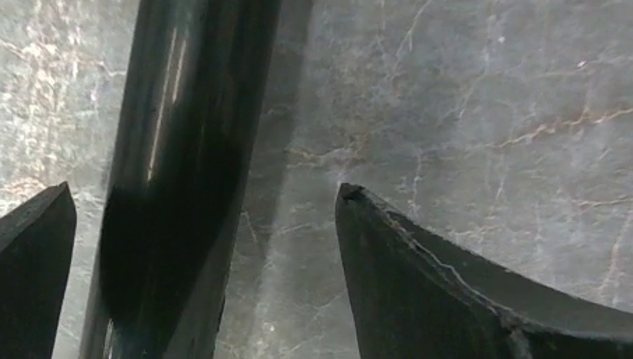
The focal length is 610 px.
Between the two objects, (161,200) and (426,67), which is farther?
(426,67)

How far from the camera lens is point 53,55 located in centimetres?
15.0

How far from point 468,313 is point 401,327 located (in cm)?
2.7

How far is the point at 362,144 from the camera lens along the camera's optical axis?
162mm

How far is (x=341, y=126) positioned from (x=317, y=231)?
29 mm

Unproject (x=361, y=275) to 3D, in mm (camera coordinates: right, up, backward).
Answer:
(9, -20, -132)

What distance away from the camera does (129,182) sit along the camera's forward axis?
130mm

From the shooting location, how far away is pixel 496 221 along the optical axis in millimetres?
170

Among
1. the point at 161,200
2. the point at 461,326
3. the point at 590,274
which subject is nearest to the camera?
the point at 461,326

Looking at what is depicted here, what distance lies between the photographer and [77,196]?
161 mm

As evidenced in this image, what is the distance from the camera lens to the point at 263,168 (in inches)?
6.38

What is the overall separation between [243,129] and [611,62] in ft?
0.306

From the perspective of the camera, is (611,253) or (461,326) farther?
(611,253)

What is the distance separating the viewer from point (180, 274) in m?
0.132

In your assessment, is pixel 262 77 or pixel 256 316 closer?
pixel 262 77

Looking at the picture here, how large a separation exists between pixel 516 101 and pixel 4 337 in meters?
0.129

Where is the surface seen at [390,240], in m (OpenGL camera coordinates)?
(0.012, -0.011, -0.112)

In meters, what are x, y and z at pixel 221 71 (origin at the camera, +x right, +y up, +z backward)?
(-0.021, 0.023, -0.127)

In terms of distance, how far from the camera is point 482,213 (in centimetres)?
16.9

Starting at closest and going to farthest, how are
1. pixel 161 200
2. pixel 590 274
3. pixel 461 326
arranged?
pixel 461 326 → pixel 161 200 → pixel 590 274

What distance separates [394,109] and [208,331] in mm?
72

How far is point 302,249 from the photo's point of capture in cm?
16.9

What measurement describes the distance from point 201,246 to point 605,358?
9.2 centimetres
